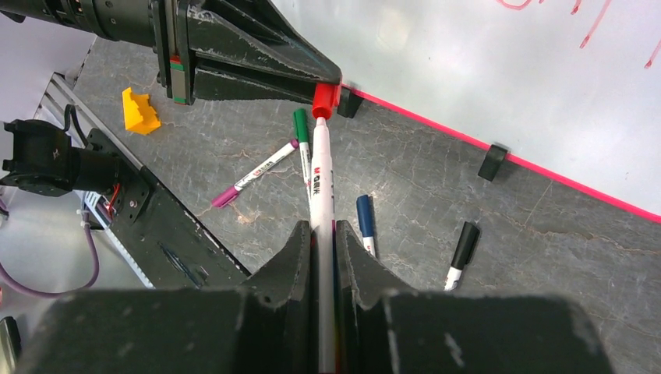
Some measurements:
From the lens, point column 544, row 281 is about 0.271 m away.
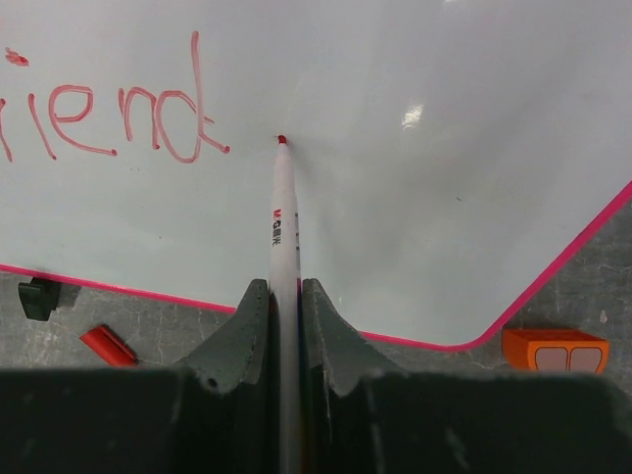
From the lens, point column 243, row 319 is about 0.103 m away.
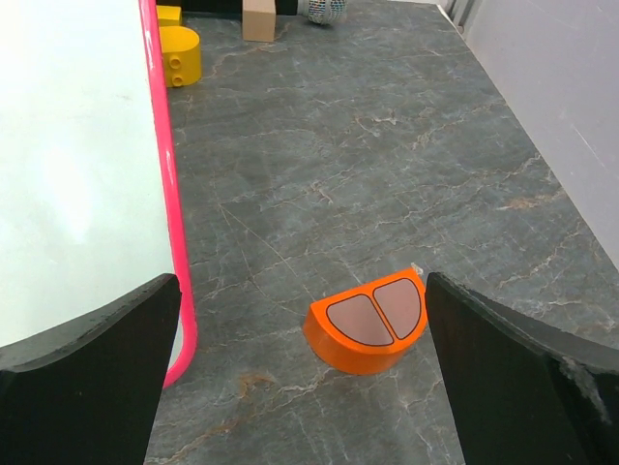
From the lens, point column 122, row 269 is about 0.166 m away.
